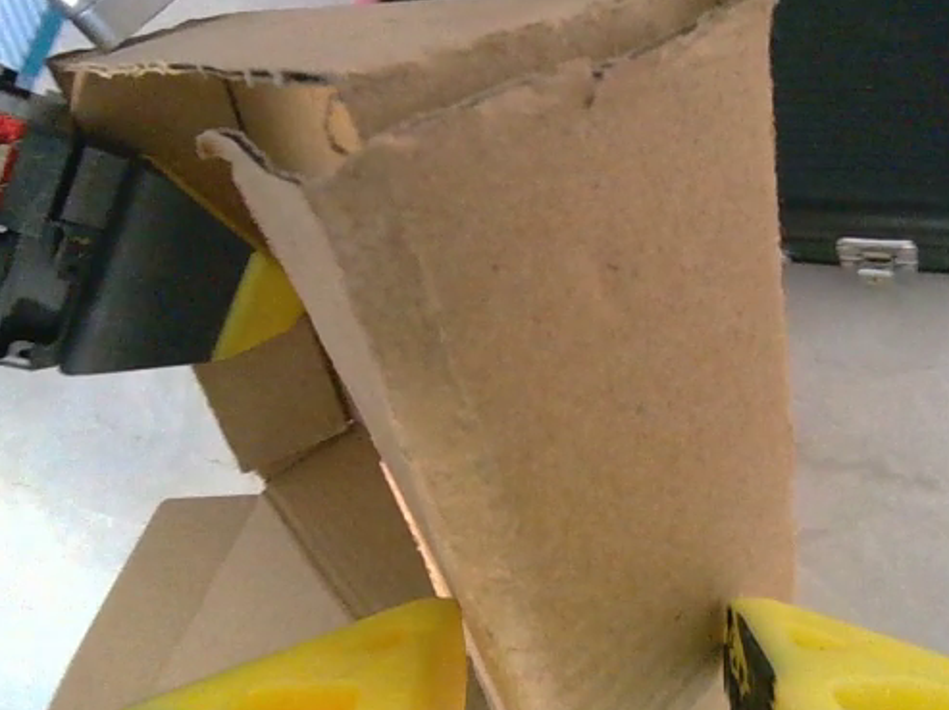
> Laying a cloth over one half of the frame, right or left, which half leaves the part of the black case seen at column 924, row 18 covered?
Right.
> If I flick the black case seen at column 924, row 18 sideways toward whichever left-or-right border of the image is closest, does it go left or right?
Right.
